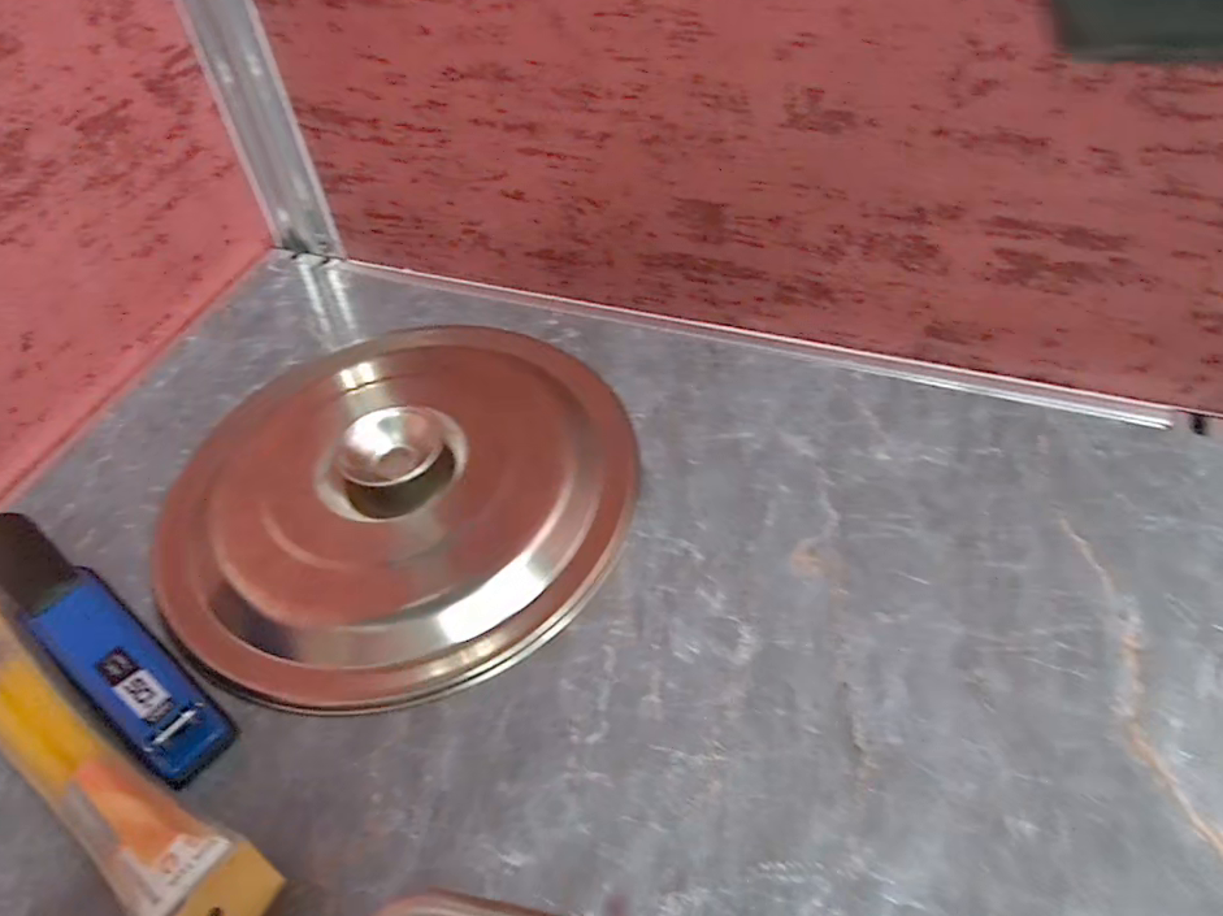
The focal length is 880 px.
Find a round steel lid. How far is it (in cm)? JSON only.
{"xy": [400, 507], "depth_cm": 45.7}
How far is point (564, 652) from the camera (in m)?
0.415
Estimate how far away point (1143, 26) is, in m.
0.086
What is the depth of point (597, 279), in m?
0.651
